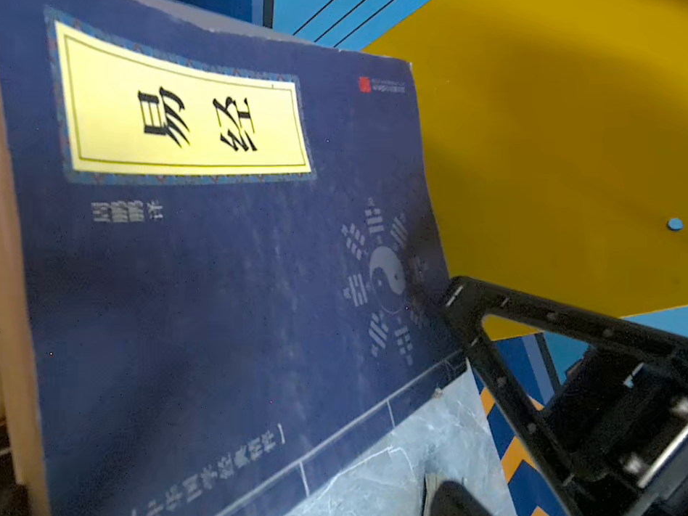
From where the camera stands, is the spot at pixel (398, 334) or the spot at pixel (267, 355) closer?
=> spot at pixel (267, 355)
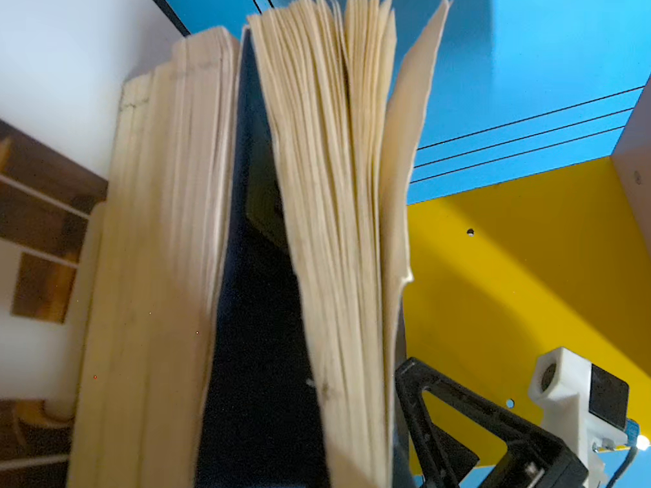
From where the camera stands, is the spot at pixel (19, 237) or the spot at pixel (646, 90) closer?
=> spot at pixel (19, 237)
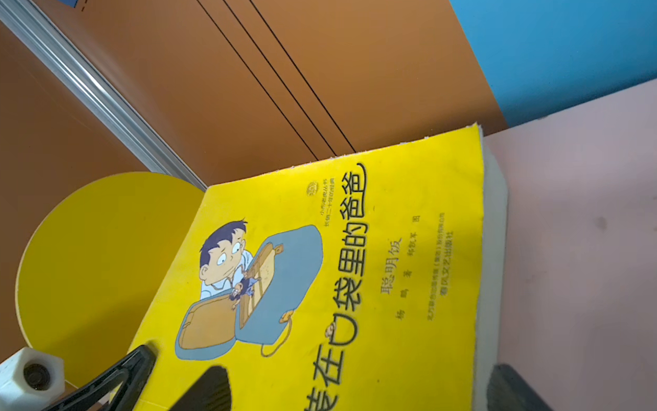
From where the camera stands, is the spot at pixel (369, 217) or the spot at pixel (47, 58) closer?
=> spot at pixel (369, 217)
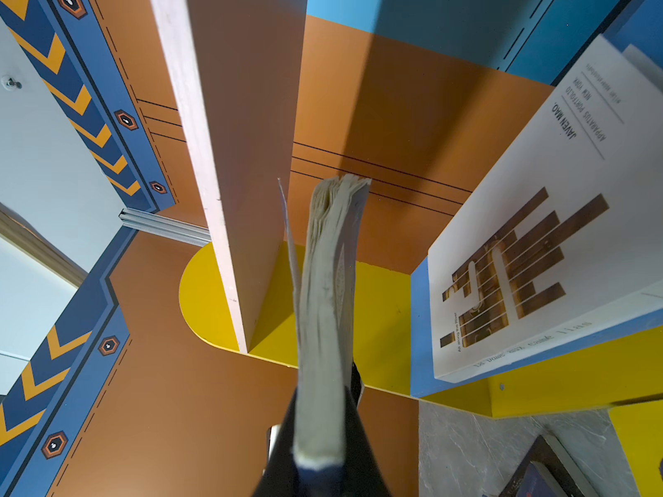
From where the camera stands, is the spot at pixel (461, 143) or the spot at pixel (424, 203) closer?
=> spot at pixel (461, 143)
